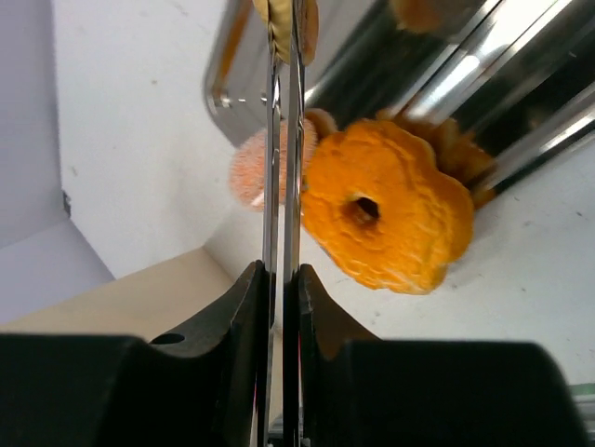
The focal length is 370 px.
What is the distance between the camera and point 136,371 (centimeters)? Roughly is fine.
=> 4 centimeters
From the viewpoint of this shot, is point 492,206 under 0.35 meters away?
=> yes
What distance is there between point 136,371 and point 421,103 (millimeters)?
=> 258 millimeters
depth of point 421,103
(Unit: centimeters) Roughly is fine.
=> 25 centimeters
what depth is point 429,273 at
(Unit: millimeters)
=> 253 millimeters
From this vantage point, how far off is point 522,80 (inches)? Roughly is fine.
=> 8 inches
